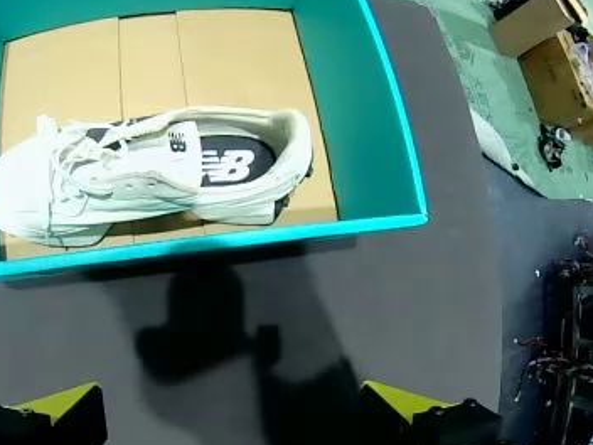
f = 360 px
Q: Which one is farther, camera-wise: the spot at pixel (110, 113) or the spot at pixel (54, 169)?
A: Depth comparison of the spot at pixel (110, 113) and the spot at pixel (54, 169): the farther is the spot at pixel (110, 113).
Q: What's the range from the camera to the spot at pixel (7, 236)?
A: The spot at pixel (7, 236) appears at a camera distance of 10.4 inches.
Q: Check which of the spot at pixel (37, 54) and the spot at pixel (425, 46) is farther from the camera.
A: Looking at the spot at pixel (37, 54) and the spot at pixel (425, 46), the one further back is the spot at pixel (425, 46).
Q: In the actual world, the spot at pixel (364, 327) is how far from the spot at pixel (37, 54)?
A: The direct distance between the spot at pixel (364, 327) and the spot at pixel (37, 54) works out to 19.0 inches.
